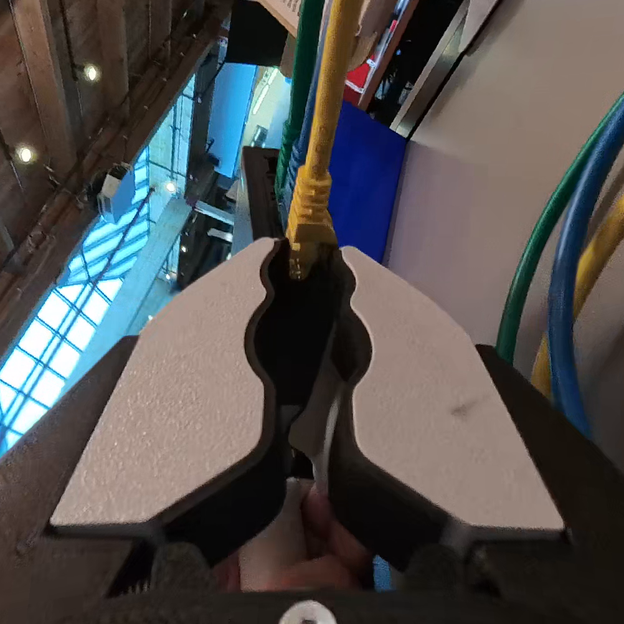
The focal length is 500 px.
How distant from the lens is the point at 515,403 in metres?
0.082

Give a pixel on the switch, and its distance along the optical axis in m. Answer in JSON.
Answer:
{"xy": [260, 197], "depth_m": 0.167}

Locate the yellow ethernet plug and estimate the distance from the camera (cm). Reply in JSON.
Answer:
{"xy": [309, 210], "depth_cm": 12.2}

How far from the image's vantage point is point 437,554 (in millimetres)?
62

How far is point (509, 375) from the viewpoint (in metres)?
0.087

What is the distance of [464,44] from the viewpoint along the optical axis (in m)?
0.460

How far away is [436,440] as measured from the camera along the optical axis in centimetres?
7.6

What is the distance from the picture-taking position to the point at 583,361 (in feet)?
0.498

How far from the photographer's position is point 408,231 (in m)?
0.414

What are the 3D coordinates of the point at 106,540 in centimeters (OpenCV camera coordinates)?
(-2.5, 2.8, 6.4)

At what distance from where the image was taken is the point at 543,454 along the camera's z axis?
7.4 centimetres
